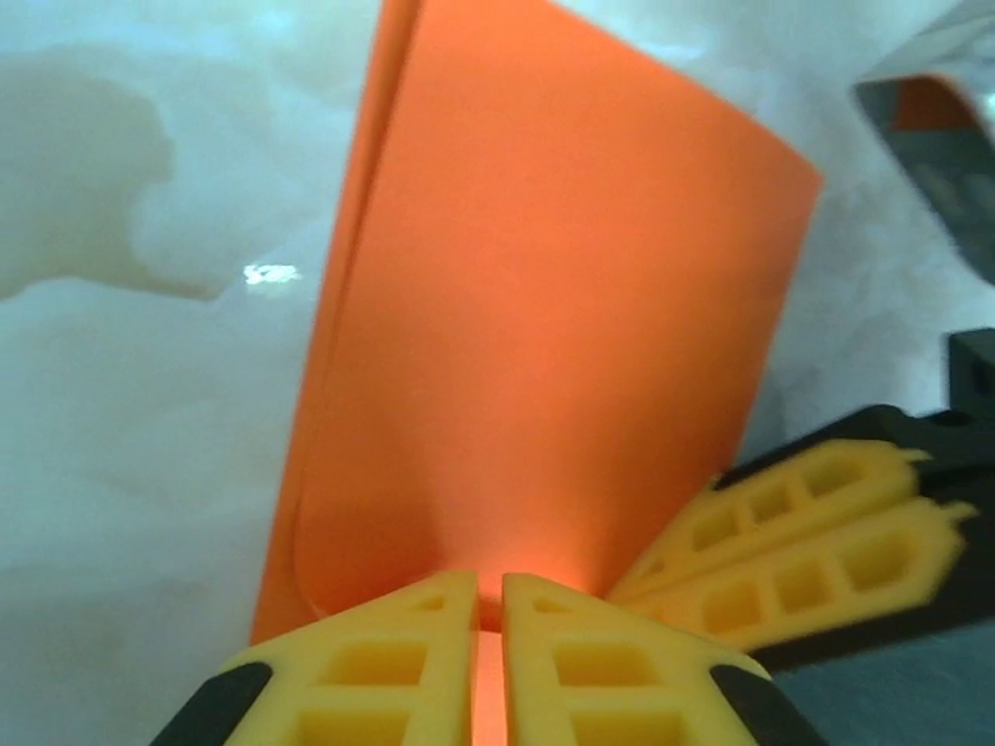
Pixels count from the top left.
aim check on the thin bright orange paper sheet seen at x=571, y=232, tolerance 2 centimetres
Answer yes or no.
no
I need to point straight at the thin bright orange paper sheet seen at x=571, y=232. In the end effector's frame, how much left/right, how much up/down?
right 1.3 centimetres, then up 4.9 centimetres
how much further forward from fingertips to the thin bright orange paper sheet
3.4 centimetres
